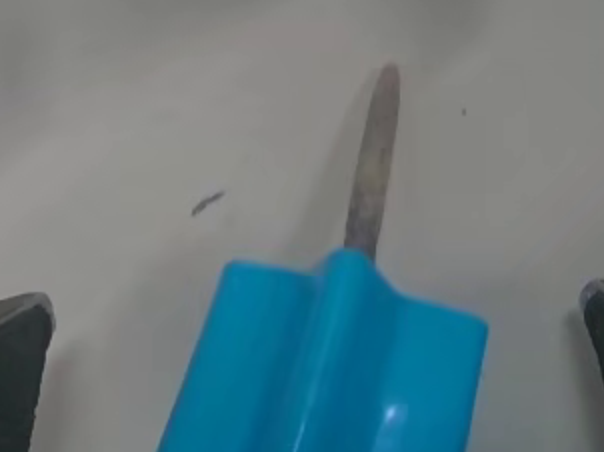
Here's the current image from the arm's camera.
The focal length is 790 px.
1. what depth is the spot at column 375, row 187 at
About 11.6 centimeters from the camera.
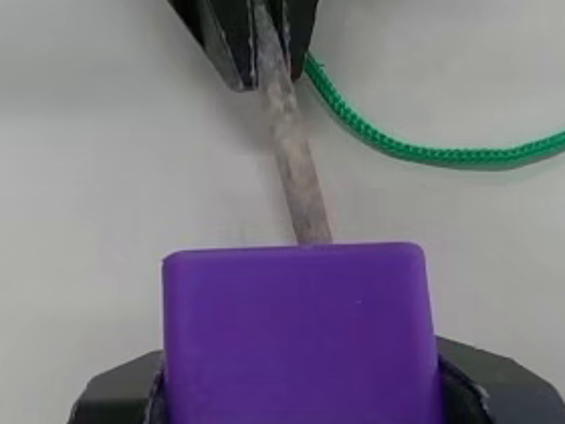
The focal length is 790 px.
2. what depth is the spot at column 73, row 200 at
About 11.7 centimeters from the camera.
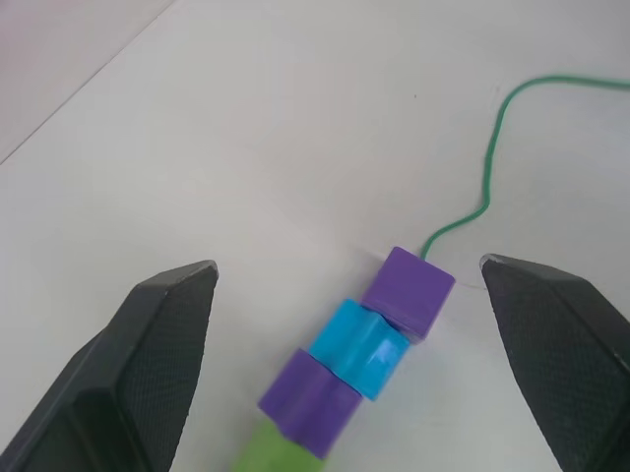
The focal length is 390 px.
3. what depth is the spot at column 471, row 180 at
About 21.3 centimeters from the camera.
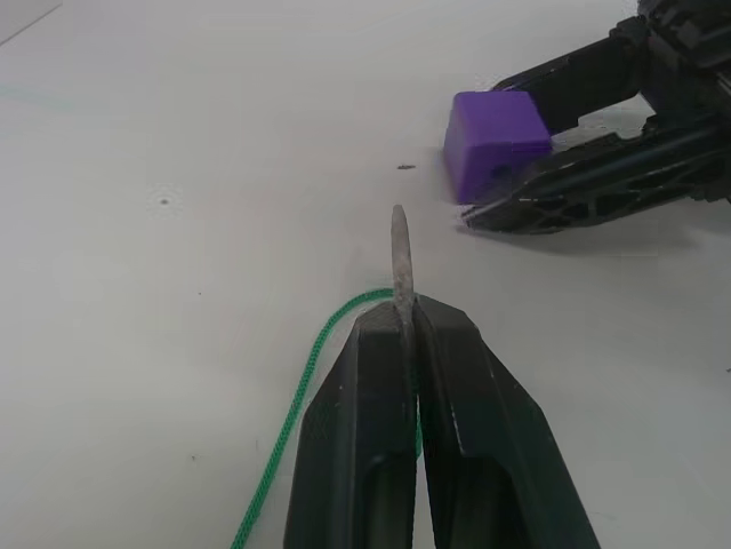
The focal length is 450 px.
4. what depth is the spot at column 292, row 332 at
About 14.2 centimeters from the camera.
